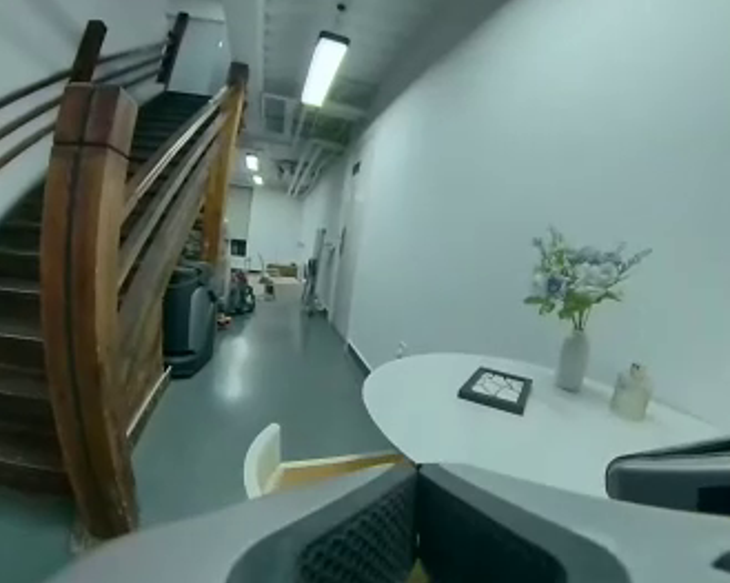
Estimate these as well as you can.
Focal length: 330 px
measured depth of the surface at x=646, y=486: 9.6 cm
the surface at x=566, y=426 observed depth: 43.8 cm
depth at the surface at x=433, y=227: 164.7 cm
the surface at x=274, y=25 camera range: 220.1 cm
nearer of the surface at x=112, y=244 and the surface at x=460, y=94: the surface at x=112, y=244
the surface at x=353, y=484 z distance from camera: 8.8 cm
